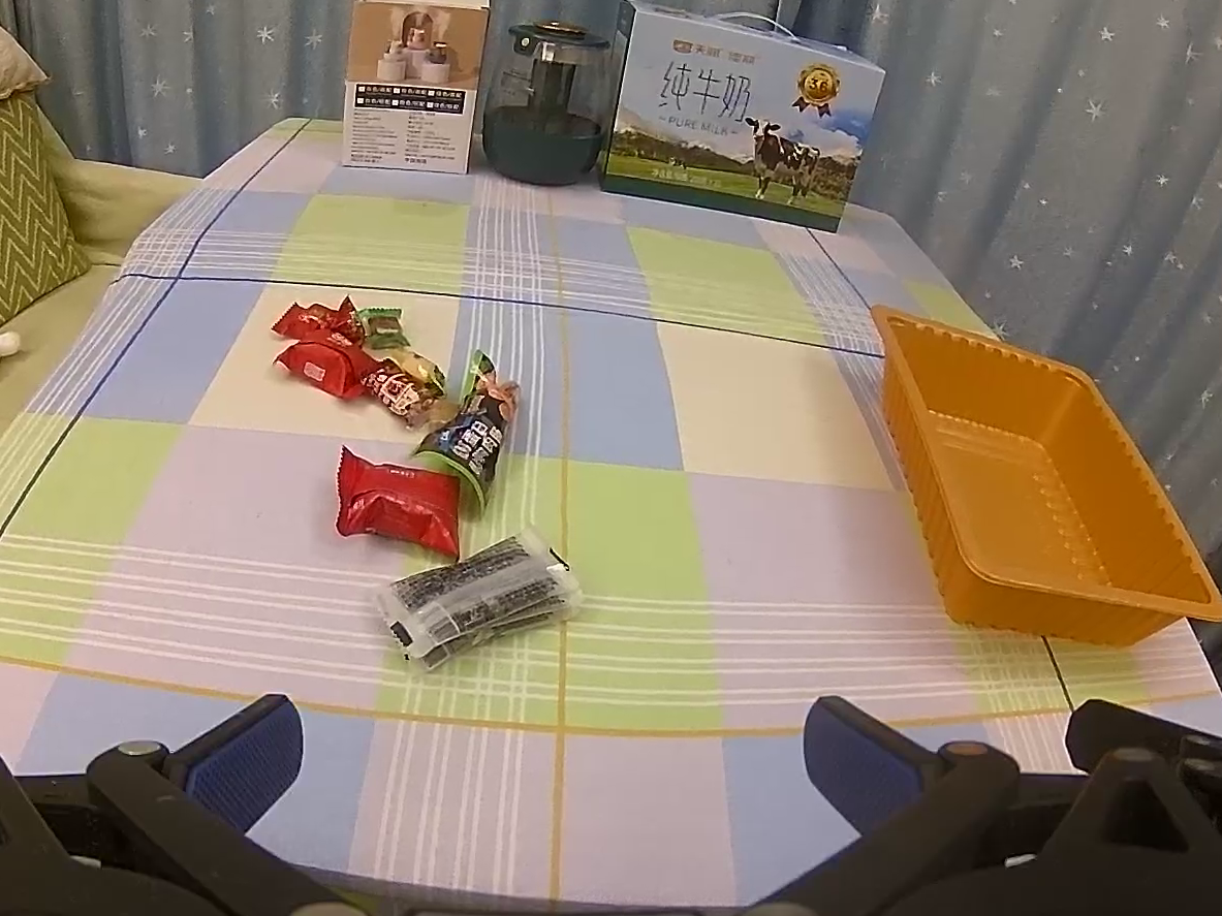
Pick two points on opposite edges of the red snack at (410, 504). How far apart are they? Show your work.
Real size ≈ 6.0 cm
Edges: (338, 490), (459, 515)
Size in the image = sqrt((459 - 338)^2 + (515 - 490)^2) = 124 px
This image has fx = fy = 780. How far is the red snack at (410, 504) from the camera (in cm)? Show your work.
Depth = focal length * real size / size in the image = 780 * 6.0 / 124 = 37.7 cm
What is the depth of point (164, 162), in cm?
120.2
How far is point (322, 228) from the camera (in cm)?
61.8
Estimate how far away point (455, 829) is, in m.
0.28
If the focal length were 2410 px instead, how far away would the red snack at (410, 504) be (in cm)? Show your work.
Depth = focal length * real size / size in the image = 2410 * 6.0 / 124 = 116.6 cm
